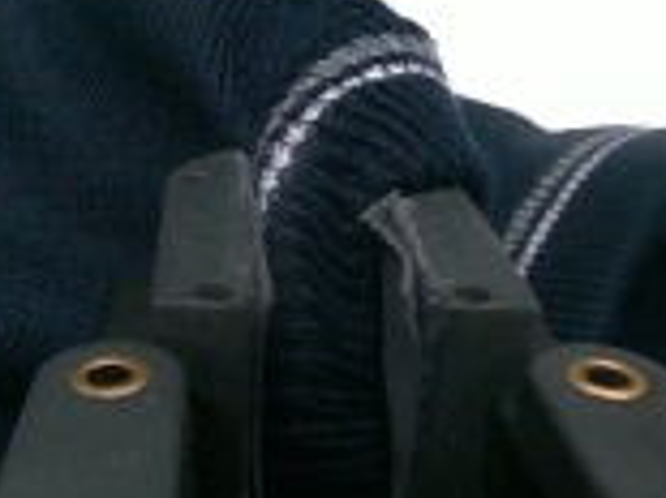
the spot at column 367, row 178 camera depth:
10.1cm
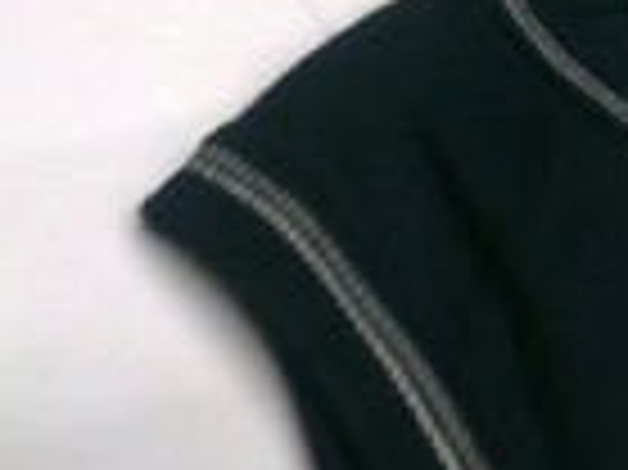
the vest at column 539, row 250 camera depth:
21.8cm
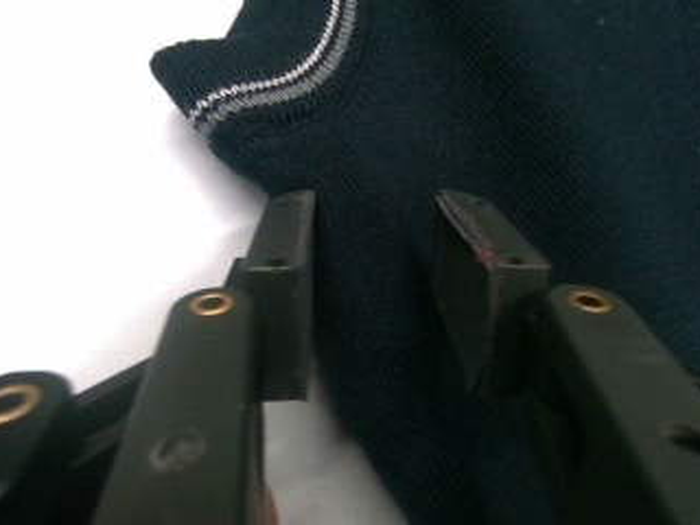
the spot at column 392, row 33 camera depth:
13.9cm
